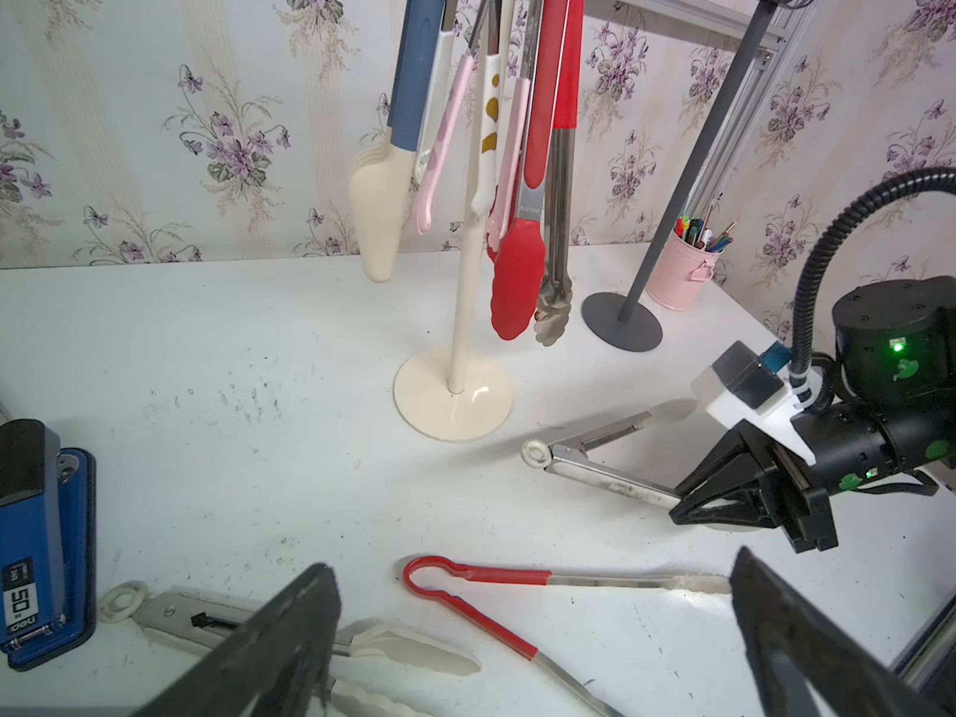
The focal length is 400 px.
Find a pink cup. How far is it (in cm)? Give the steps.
Position in the image: (685, 270)
Edges: (666, 307), (694, 248)
Size in pixels = sqrt((694 - 666)^2 + (307 - 248)^2) = 65 px
Real size: about 10.9 cm
Distance from the camera = focal length * real size / size in pixels = 400 * 10.9 / 65 = 67.1 cm
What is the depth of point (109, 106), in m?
0.418
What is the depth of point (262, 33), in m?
0.441
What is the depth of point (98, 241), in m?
0.479
